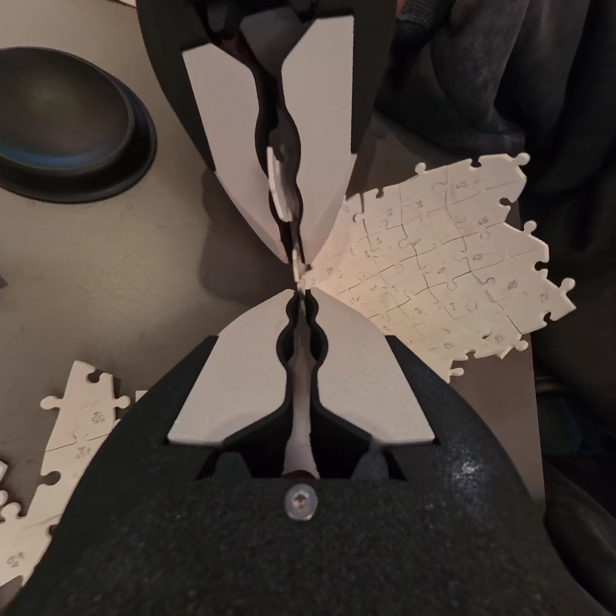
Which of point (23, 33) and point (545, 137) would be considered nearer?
point (23, 33)

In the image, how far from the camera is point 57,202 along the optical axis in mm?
142

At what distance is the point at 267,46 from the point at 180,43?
0.034 meters

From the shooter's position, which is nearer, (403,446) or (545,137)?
(403,446)

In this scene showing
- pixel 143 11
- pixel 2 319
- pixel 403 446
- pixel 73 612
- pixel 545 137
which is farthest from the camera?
pixel 545 137

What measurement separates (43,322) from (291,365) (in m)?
0.127

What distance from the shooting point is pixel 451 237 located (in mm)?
168

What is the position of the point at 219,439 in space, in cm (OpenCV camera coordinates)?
(-2.1, 3.1, 6.2)

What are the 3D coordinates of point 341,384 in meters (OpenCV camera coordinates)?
(0.009, 0.022, 0.077)

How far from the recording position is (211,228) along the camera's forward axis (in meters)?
0.169

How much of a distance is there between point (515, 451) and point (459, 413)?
208 millimetres

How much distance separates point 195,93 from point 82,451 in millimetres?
163

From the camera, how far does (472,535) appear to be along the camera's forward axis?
4.5 cm

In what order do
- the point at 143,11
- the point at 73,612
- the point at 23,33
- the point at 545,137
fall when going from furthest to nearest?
the point at 545,137 > the point at 23,33 > the point at 143,11 > the point at 73,612

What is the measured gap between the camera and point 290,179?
0.141m

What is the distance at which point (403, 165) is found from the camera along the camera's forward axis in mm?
236

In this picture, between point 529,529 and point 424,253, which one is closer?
point 529,529

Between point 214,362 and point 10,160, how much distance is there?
15.1 cm

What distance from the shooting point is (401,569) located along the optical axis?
0.041 meters

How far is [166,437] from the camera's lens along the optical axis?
2.47 inches

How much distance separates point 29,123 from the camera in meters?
0.135

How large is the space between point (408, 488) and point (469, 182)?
159mm

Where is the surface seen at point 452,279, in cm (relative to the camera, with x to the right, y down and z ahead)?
(9.0, -1.8, 17.2)
